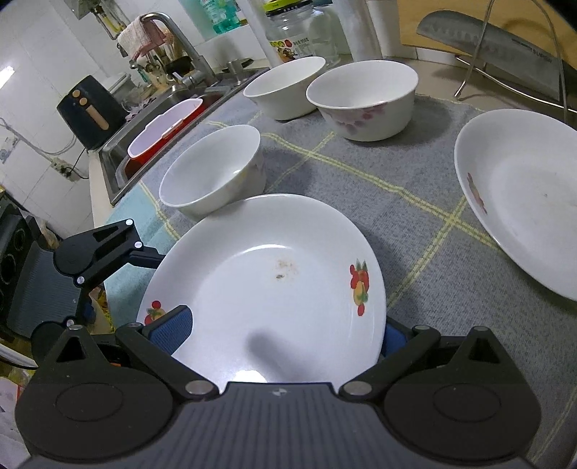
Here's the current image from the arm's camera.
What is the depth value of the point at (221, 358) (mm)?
Roughly 169 mm

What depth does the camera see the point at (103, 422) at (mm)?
Roughly 37 mm

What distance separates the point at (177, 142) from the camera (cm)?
Roughly 42.8 cm

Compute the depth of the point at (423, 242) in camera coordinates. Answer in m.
Roughly 0.160 m

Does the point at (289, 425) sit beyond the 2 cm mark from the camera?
Yes

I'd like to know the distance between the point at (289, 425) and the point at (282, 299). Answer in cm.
Roughly 13.1 cm

